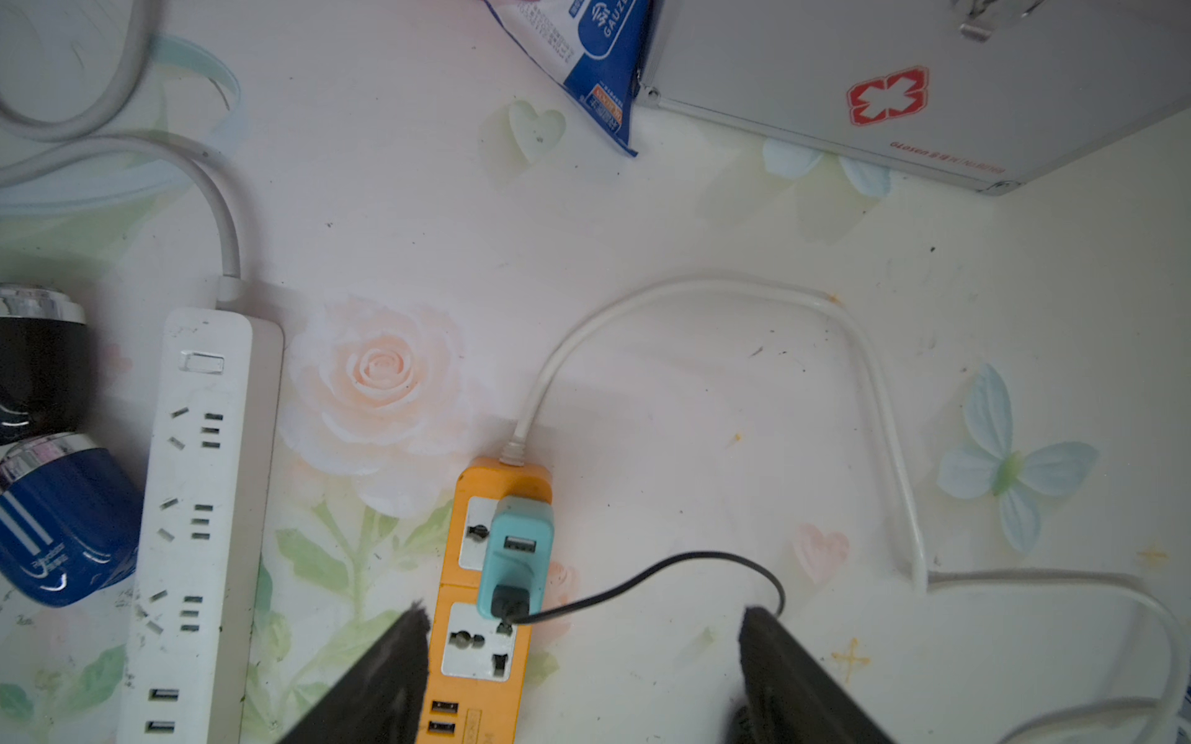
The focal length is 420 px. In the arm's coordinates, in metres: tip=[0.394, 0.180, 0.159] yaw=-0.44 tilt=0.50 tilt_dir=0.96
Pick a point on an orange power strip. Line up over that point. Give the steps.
Orange power strip: at (477, 649)
Spot straight below the gripper: (563, 488)
Error right in the picture ≈ -0.043 m
Error up in the picture ≈ -0.069 m
Picture right, in the arm's axes = (cos(yaw), sin(yaw)) = (cos(-0.44), sin(-0.44)) = (0.905, -0.426)
Picture up, in the arm's axes = (-sin(yaw), cos(yaw)) = (0.426, 0.905)
Move = error right × picture right + error up × picture up = -0.043 × (0.905, -0.426) + (-0.069) × (0.426, 0.905) = (-0.068, -0.044) m
Goal = tip + move = (0.394, 0.180) + (-0.068, -0.044) = (0.326, 0.136) m
Length of the move = √((-0.068)² + (-0.044)²) = 0.081 m
Lined up before the move (within 0.02 m)? 0.081 ≥ 0.02, so no
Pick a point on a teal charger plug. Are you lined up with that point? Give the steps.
Teal charger plug: at (518, 538)
Spot straight below the gripper: (563, 488)
Error right in the picture ≈ -0.020 m
Error up in the picture ≈ -0.004 m
Picture right, in the arm's axes = (cos(yaw), sin(yaw)) = (cos(-0.44), sin(-0.44)) = (0.905, -0.426)
Picture up, in the arm's axes = (-sin(yaw), cos(yaw)) = (0.426, 0.905)
Move = error right × picture right + error up × picture up = -0.020 × (0.905, -0.426) + (-0.004) × (0.426, 0.905) = (-0.020, 0.005) m
Goal = tip + move = (0.394, 0.180) + (-0.020, 0.005) = (0.374, 0.185) m
Length of the move = √((-0.020)² + 0.005²) = 0.021 m
Lined up (within 0.02 m)? 0.021 ≥ 0.02, so no
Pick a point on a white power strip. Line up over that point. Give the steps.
White power strip: at (221, 358)
Spot straight below the gripper: (563, 488)
Error right in the picture ≈ -0.169 m
Error up in the picture ≈ 0.066 m
Picture right, in the arm's axes = (cos(yaw), sin(yaw)) = (cos(-0.44), sin(-0.44)) = (0.905, -0.426)
Picture up, in the arm's axes = (-sin(yaw), cos(yaw)) = (0.426, 0.905)
Move = error right × picture right + error up × picture up = -0.169 × (0.905, -0.426) + 0.066 × (0.426, 0.905) = (-0.125, 0.132) m
Goal = tip + move = (0.394, 0.180) + (-0.125, 0.132) = (0.269, 0.312) m
Length of the move = √((-0.125)² + 0.132²) = 0.182 m
Lined up before the move (within 0.02 m)? 0.182 ≥ 0.02, so no
